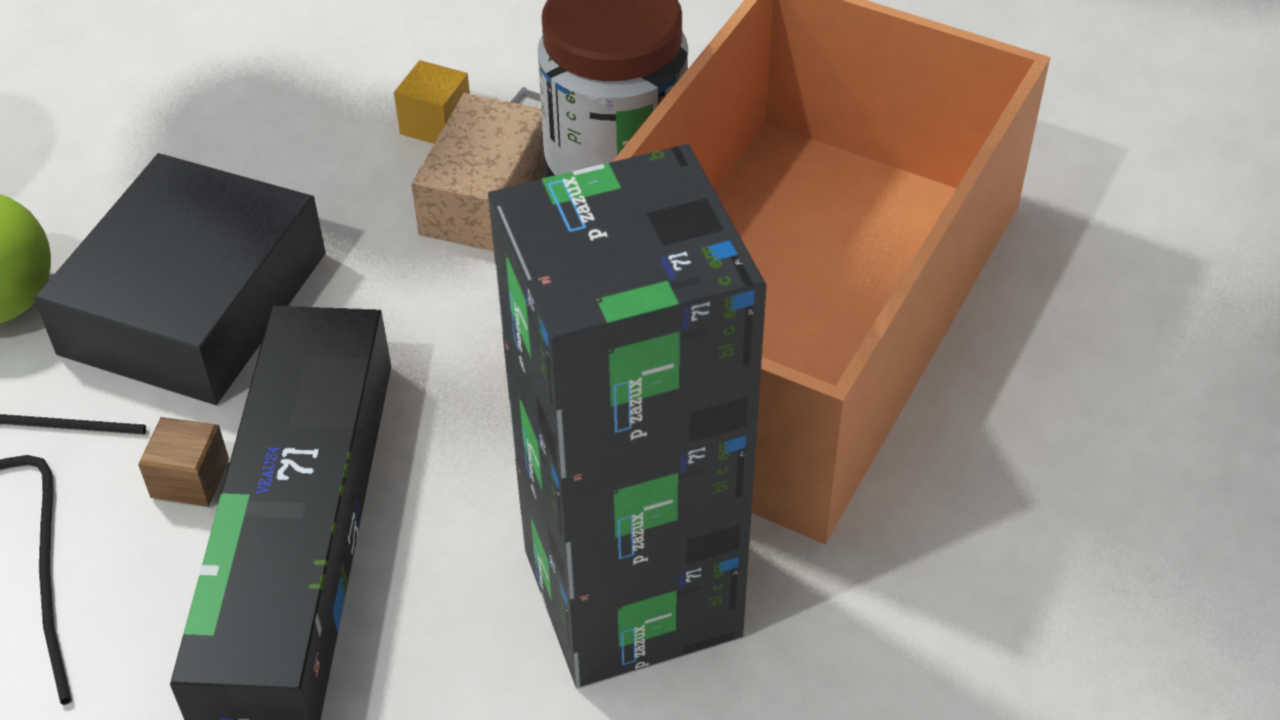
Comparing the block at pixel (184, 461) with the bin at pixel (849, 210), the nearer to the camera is the block.
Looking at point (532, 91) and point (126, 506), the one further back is point (532, 91).
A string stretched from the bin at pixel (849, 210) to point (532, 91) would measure 17.4 cm.
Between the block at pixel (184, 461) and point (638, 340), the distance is 25.3 cm.
